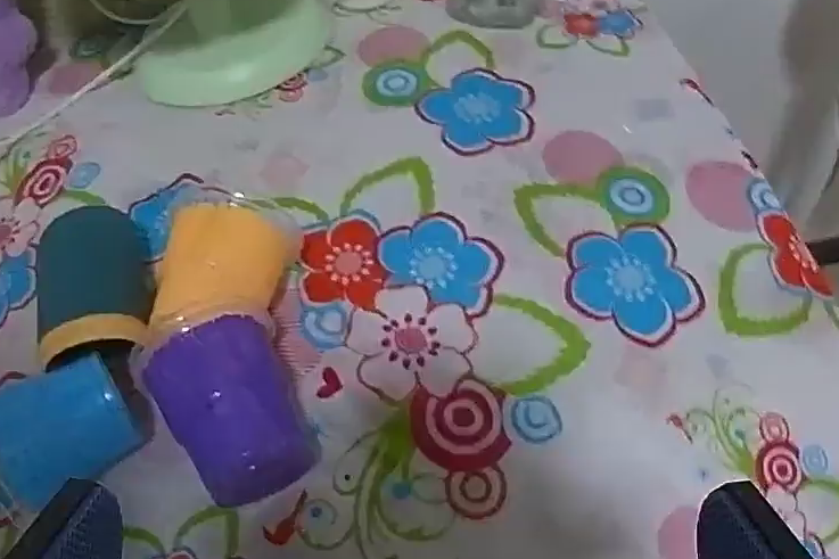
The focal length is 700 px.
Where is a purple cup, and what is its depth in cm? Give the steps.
Position in the image: (220, 385)
Edges: (174, 434), (291, 384)
Size in pixels = √((291 - 174)² + (434 - 384)²) = 127 px
Actual size ≈ 5.9 cm
Depth = focal length · actual size / size in pixels = 700 · 5.9 / 127 = 32.5 cm
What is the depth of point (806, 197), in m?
0.999
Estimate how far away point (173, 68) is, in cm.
52.4
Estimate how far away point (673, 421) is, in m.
0.336
